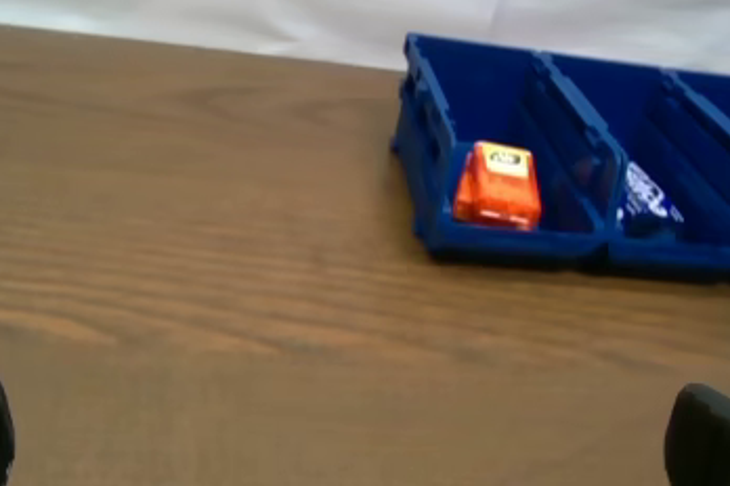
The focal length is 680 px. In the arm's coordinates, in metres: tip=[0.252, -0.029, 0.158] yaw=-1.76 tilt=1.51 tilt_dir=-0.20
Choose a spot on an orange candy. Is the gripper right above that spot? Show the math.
Orange candy: at (500, 187)
Going straight down, the gripper lands: below the image
Offset right in the image ≈ 0.101 m
Offset up in the image ≈ 0.273 m
Image right, in the arm's axes = (cos(yaw), sin(yaw)) = (cos(-1.76), sin(-1.76)) = (-0.188, -0.982)
Image up, in the arm's axes = (-sin(yaw), cos(yaw)) = (0.982, -0.188)
Move = offset right × image right + offset up × image up = 0.101 × (-0.188, -0.982) + 0.273 × (0.982, -0.188) = (0.249, -0.151) m
Goal = tip + move = (0.252, -0.029) + (0.249, -0.151) = (0.501, -0.180) m
Length of the move = √(0.249² + (-0.151)²) = 0.291 m
Lined up (within 0.02 m)? 0.291 ≥ 0.02, so no
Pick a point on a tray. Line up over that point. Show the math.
Tray: at (655, 248)
Going straight down, the gripper lands: below the image
Offset right in the image ≈ 0.195 m
Offset up in the image ≈ 0.260 m
Image right, in the arm's axes = (cos(yaw), sin(yaw)) = (cos(-1.76), sin(-1.76)) = (-0.188, -0.982)
Image up, in the arm's axes = (-sin(yaw), cos(yaw)) = (0.982, -0.188)
Move = offset right × image right + offset up × image up = 0.195 × (-0.188, -0.982) + 0.260 × (0.982, -0.188) = (0.219, -0.240) m
Goal = tip + move = (0.252, -0.029) + (0.219, -0.240) = (0.471, -0.269) m
Length of the move = √(0.219² + (-0.240)²) = 0.325 m
Lined up before moving (within 0.02 m)? 0.325 ≥ 0.02, so no
